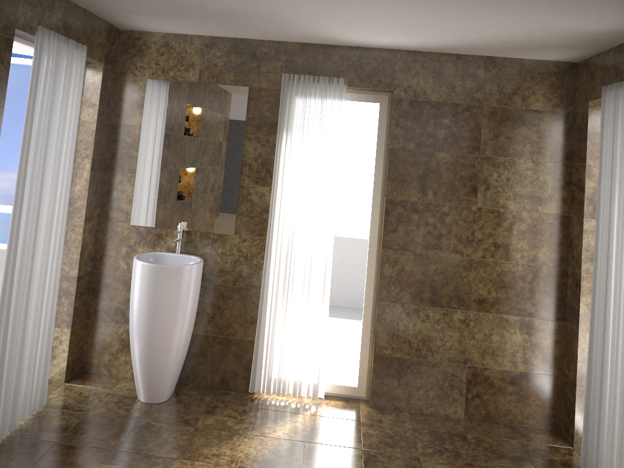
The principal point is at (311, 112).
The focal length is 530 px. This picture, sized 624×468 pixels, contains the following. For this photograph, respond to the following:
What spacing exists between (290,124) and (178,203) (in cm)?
99

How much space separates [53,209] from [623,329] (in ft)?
10.7

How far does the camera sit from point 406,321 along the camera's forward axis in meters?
3.64

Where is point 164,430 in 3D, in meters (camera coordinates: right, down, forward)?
(-0.87, 1.86, 3.09)

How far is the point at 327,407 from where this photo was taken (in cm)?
356

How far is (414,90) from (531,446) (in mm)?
2379

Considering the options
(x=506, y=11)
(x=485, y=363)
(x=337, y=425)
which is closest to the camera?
(x=506, y=11)

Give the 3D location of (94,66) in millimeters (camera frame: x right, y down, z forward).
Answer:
(-1552, -333, 3752)

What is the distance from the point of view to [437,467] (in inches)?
116

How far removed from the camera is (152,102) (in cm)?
389

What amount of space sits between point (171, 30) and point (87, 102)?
780mm

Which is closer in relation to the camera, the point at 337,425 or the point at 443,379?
the point at 337,425

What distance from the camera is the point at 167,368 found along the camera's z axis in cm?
338

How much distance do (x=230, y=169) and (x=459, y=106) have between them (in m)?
1.70

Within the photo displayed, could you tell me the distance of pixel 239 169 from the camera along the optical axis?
12.5 ft

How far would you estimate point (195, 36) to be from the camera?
3927 millimetres

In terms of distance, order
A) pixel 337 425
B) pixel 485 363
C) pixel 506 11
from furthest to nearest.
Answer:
1. pixel 485 363
2. pixel 337 425
3. pixel 506 11

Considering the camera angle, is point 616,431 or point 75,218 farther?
point 75,218

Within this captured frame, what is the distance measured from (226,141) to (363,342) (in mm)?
1736

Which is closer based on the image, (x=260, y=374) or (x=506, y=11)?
(x=506, y=11)

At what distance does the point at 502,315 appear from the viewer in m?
3.60

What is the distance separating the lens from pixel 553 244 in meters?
3.61

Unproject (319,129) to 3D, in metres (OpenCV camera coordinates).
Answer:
(0.05, 0.12, 3.77)
